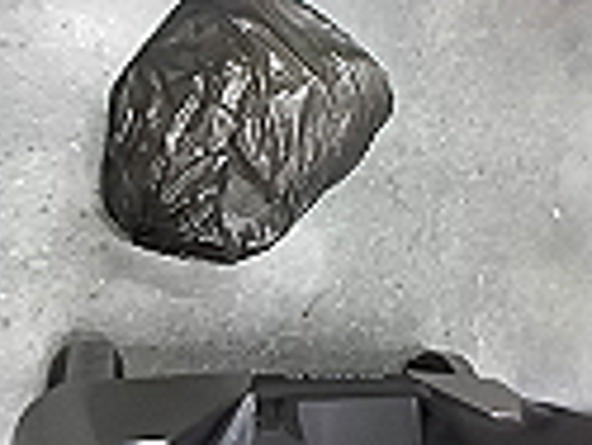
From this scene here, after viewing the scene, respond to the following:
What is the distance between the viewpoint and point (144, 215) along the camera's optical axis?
19.20 inches

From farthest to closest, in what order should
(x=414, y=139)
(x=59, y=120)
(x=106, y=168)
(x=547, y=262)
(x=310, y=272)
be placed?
1. (x=547, y=262)
2. (x=414, y=139)
3. (x=310, y=272)
4. (x=59, y=120)
5. (x=106, y=168)

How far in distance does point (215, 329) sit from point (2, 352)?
0.892ft

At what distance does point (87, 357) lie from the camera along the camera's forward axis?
51.0 centimetres

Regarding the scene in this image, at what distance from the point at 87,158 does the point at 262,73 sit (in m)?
0.281

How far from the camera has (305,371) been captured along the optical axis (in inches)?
28.97

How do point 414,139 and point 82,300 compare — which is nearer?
point 82,300

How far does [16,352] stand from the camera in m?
0.571

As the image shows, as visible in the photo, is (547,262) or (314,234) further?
(547,262)

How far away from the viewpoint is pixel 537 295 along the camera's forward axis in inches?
39.79

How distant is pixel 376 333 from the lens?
31.75 inches

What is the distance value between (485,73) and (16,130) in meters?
0.888

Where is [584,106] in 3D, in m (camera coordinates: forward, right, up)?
(1.087, 0.751, 0.302)

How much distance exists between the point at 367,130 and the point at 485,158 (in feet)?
1.625

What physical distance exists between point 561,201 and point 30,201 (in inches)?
43.74

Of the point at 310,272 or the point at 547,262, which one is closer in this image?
the point at 310,272

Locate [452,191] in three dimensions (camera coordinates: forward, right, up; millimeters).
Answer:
(896, 331, 65)

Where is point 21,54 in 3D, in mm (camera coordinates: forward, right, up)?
(562, -349, 215)

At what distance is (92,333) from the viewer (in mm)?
596

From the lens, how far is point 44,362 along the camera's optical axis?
1.903ft

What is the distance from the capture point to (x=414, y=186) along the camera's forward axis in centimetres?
85.0

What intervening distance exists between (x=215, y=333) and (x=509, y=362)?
0.702 metres

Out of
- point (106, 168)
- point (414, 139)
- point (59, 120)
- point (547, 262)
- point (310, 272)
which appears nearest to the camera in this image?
point (106, 168)
